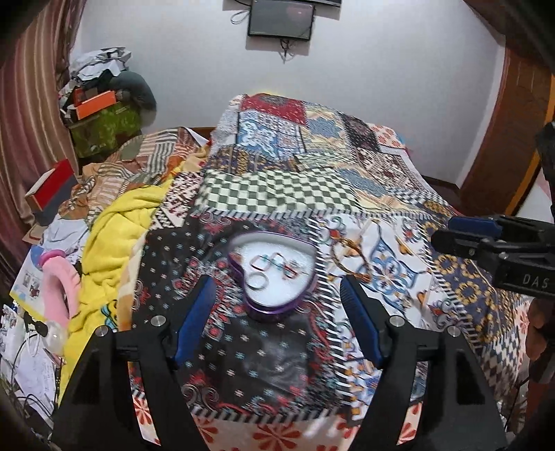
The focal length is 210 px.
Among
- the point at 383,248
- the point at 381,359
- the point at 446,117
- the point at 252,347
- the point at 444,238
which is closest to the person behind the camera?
the point at 381,359

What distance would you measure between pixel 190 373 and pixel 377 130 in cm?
95.1

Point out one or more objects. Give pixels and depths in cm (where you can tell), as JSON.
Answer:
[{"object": "patchwork bedspread", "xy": [294, 194], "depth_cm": 33.6}, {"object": "silver ring", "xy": [257, 280]}, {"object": "purple heart-shaped box", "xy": [274, 274], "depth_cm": 22.0}, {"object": "yellow blanket", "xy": [114, 250], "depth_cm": 29.1}, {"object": "beaded bracelet", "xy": [346, 248]}]

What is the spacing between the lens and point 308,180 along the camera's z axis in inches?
14.43

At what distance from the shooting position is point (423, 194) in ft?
1.747

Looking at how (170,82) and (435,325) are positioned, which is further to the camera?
(170,82)

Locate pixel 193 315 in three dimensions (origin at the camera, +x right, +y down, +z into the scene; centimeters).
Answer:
(-3.7, 4.0, 8.2)

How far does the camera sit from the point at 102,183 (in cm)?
56.0

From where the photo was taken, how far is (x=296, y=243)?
248 millimetres

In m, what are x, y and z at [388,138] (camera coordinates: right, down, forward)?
(0.456, -0.352, 0.749)

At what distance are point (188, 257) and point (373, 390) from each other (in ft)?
0.853

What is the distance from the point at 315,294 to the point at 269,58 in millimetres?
1465

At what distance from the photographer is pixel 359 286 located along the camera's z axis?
0.101 meters

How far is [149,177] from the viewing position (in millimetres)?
670

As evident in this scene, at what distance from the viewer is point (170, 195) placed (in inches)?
13.42

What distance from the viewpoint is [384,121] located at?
139.9cm

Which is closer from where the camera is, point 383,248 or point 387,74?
point 383,248

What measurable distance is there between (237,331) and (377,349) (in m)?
0.159
